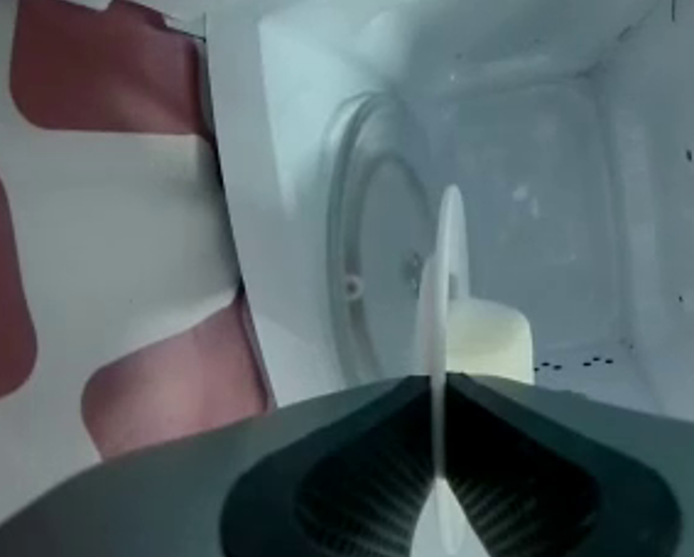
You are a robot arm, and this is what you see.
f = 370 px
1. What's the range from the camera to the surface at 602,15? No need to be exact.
about 6 in
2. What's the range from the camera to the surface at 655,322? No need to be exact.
about 10 in
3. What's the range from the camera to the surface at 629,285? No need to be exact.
about 11 in
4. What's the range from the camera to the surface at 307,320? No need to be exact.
about 6 in
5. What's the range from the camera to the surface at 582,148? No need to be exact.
about 11 in
